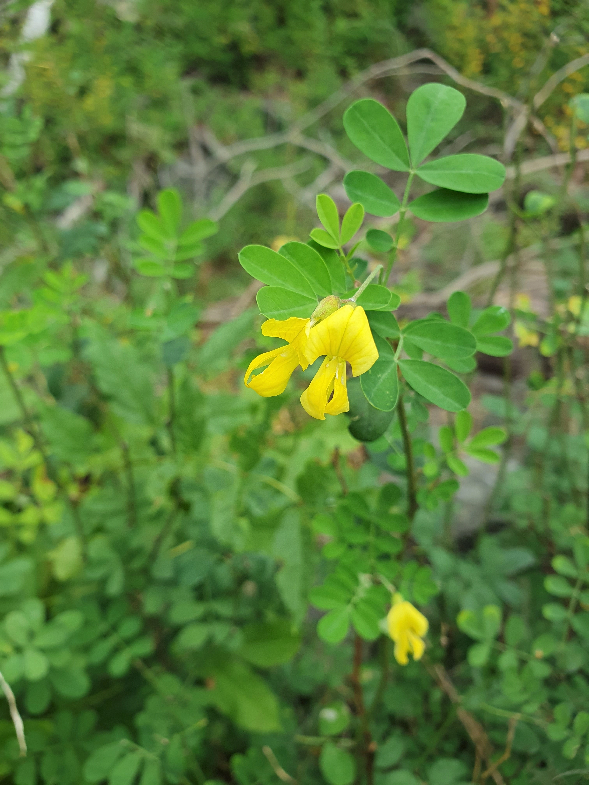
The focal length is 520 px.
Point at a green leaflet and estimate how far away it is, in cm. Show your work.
Pixel: (464, 173)
Edge pixels: (417, 170), (504, 175)
Size in pixels = √((504 − 417)² + (175 − 170)²) = 87 px
Actual size ≈ 1.6 cm
Depth = focal length × actual size ÷ size in pixels = 520 × 1.6 ÷ 87 = 9.6 cm
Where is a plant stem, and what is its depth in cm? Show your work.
Pixel: (407, 459)
Edge pixels: (400, 395), (412, 519)
Size in pixels = √((412 − 400)² + (519 − 395)²) = 125 px
Actual size ≈ 2.7 cm
Depth = focal length × actual size ÷ size in pixels = 520 × 2.7 ÷ 125 = 11.2 cm
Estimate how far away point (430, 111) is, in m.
0.10
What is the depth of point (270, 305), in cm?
8.2
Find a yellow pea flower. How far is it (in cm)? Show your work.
Pixel: (337, 352)
Edge pixels: (316, 418), (358, 305)
Size in pixels = √((358 − 316)² + (418 − 305)²) = 121 px
Actual size ≈ 1.9 cm
Depth = focal length × actual size ÷ size in pixels = 520 × 1.9 ÷ 121 = 8.2 cm
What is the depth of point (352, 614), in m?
0.13
